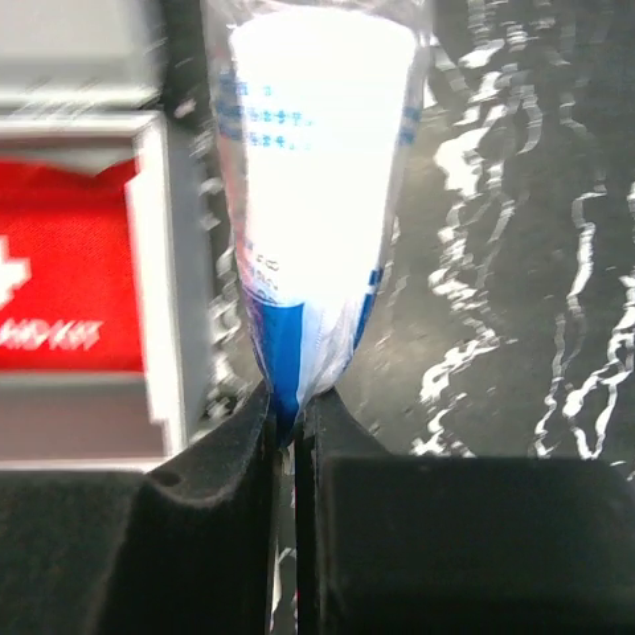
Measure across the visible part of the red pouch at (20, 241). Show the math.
Actual size ≈ 12.1 cm
Edge pixels: (20, 163), (20, 369)
Apparent size = 369 − 163 = 206 px
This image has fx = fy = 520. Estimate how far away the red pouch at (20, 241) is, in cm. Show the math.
Depth = focal length × actual size ÷ apparent size = 520 × 12.1 ÷ 206 = 30.5 cm
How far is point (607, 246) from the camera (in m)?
0.351
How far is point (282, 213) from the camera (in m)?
0.091
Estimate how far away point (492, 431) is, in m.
0.382
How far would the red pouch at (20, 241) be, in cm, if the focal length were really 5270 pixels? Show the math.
Depth = focal length × actual size ÷ apparent size = 5270 × 12.1 ÷ 206 = 309.5 cm
